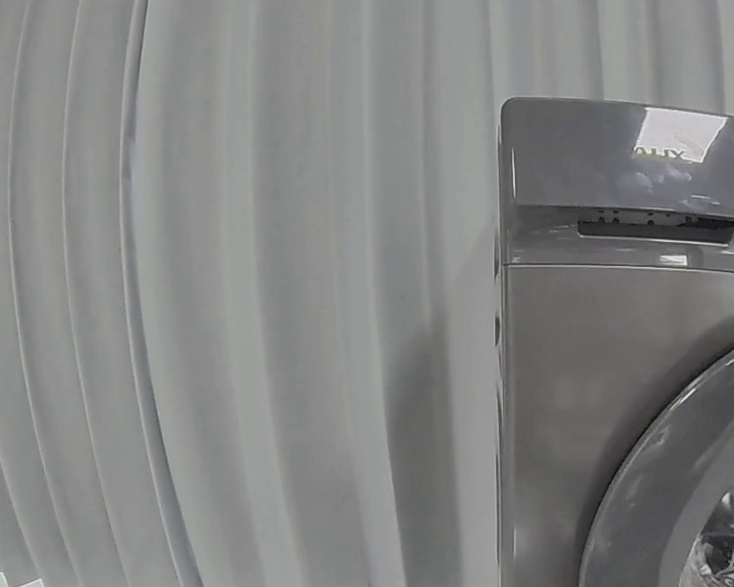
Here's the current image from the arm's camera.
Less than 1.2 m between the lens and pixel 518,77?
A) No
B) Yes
B
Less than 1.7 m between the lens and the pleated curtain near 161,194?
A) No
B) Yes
B
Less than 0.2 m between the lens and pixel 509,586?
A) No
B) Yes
A
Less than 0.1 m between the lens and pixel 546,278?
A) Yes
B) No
B
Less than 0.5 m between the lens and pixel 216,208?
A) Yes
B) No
B
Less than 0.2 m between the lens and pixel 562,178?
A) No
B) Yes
A
